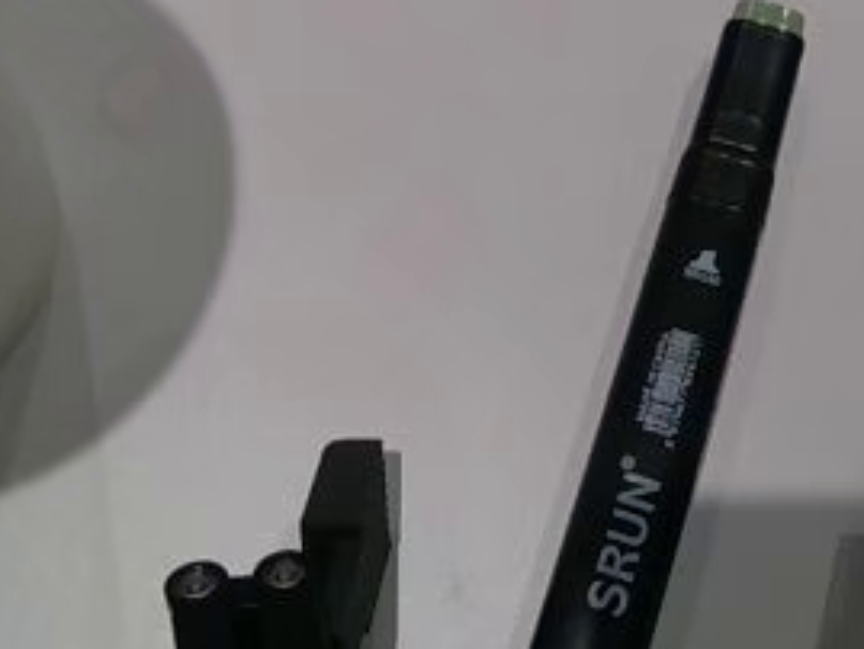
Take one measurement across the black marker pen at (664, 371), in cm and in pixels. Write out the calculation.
Physical size: about 1.4 cm
Edges: (622, 358), (717, 387)
Size in pixels = sqrt((717 - 622)^2 + (387 - 358)^2) = 99 px
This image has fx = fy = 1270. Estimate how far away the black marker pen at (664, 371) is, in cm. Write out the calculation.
Depth = focal length * physical size / size in pixels = 1270 * 1.4 / 99 = 18.0 cm
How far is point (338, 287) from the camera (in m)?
0.20
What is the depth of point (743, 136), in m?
0.20
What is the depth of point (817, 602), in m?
0.18
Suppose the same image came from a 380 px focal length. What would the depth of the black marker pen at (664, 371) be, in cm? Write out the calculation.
Depth = focal length * physical size / size in pixels = 380 * 1.4 / 99 = 5.4 cm
